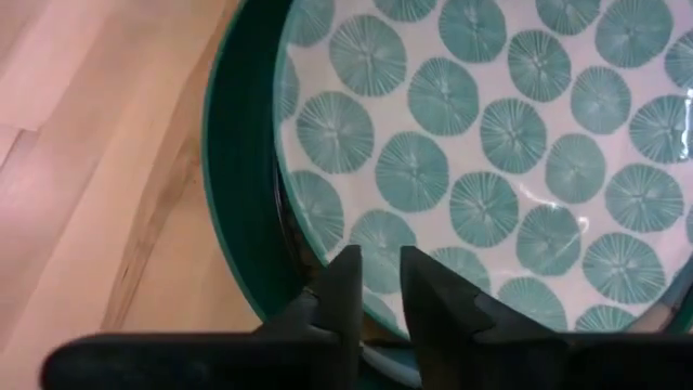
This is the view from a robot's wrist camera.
Prompt: how far forward along the tool axis is the patterned plate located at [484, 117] relative to the finger tips
In inches, please. Tell me briefly.
Response: Approx. 4 inches.

Prompt: Should the TCP slide left or right to align with the patterned plate? Tell me briefly.
Response: Should be right.

